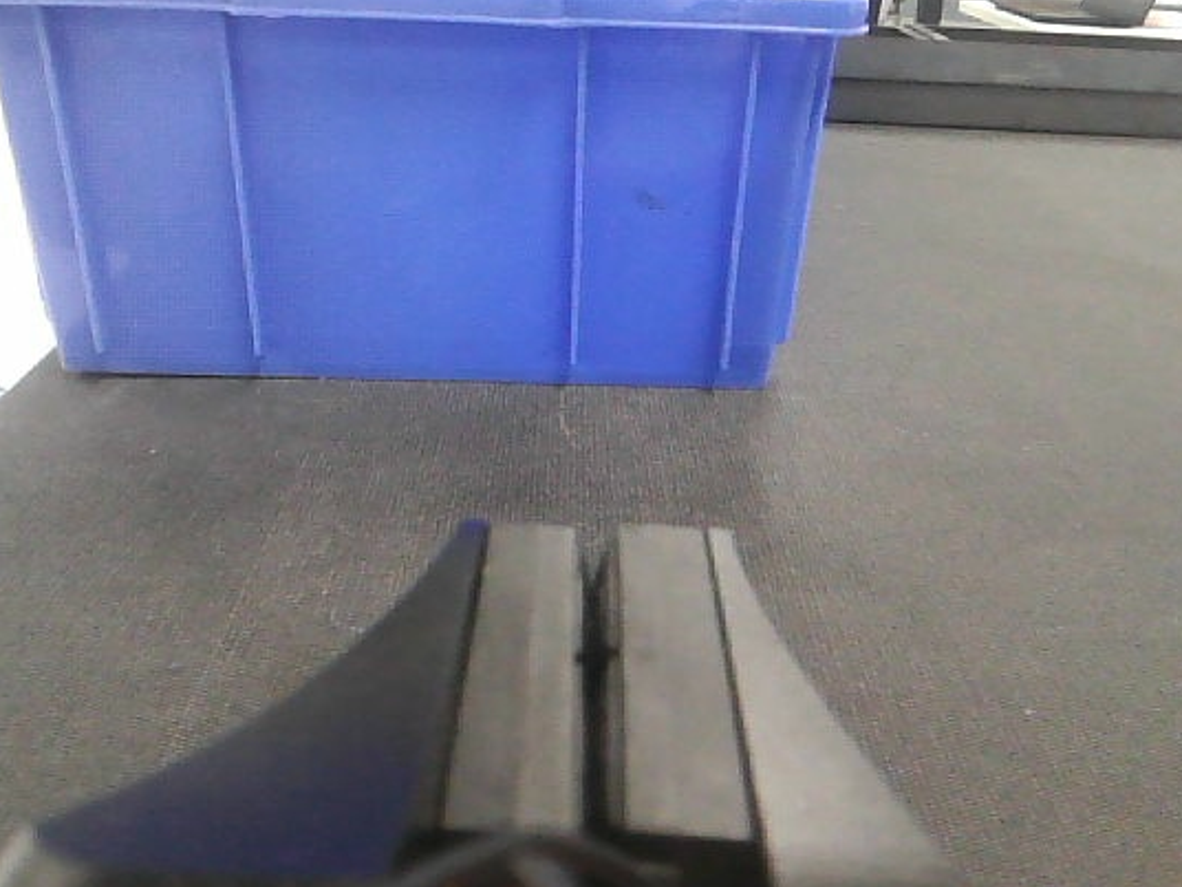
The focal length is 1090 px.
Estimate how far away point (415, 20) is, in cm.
40.5
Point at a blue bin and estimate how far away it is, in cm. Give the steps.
Pixel: (342, 144)
Edge pixels: (12, 137), (815, 156)
Size in the image = √((815 - 12)² + (156 - 137)²) = 803 px
Actual size ≈ 31.7 cm
Distance from the camera = focal length · actual size / size in the image = 1090 · 31.7 / 803 = 43.0 cm
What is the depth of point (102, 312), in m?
0.462
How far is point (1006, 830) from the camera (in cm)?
26.8
